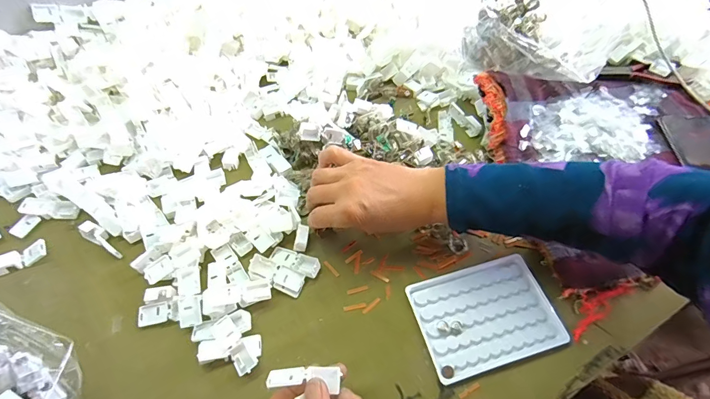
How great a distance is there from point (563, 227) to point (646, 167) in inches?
2.97

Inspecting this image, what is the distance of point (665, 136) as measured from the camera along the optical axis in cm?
47.8

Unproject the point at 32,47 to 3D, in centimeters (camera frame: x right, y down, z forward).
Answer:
(-40.1, -18.9, 47.6)

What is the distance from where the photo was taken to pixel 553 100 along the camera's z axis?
507 millimetres

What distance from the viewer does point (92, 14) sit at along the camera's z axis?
19.61 inches

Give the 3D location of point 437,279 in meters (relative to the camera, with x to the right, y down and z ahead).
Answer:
(0.085, 0.081, 0.390)

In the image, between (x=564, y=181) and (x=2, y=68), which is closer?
(x=564, y=181)

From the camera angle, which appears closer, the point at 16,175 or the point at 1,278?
the point at 1,278

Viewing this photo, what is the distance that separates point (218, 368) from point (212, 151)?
25.5cm

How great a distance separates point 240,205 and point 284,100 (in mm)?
177

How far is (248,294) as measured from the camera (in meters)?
0.36

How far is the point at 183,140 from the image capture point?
472 millimetres

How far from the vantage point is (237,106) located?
1.692 ft

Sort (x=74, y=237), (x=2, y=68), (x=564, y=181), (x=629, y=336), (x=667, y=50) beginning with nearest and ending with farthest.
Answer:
1. (x=564, y=181)
2. (x=629, y=336)
3. (x=74, y=237)
4. (x=2, y=68)
5. (x=667, y=50)

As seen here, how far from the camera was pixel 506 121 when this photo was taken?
46.3cm

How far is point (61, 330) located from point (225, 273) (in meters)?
0.15

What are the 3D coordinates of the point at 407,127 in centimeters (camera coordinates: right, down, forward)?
(6.5, -8.9, 47.4)

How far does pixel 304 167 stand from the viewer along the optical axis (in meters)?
0.47

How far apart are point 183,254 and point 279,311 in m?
0.11

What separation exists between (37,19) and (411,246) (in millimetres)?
534

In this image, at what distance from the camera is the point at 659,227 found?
283mm

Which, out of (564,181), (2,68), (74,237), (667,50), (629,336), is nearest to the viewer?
(564,181)

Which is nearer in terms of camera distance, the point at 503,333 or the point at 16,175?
the point at 503,333
